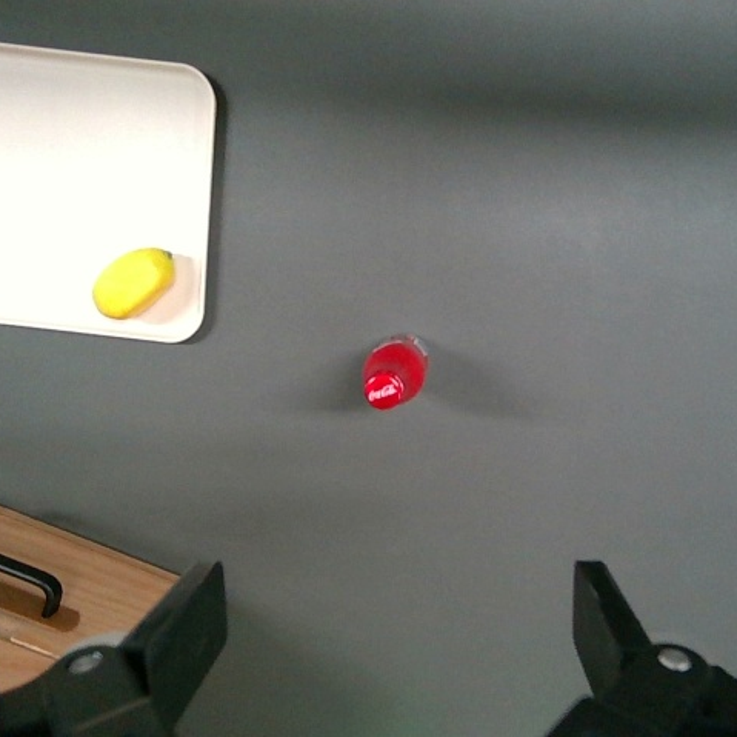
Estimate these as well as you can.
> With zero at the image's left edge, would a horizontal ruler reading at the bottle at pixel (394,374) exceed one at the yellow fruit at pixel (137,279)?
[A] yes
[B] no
[A] yes
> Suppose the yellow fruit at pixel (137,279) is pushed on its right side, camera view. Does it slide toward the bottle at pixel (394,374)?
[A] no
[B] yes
[A] no
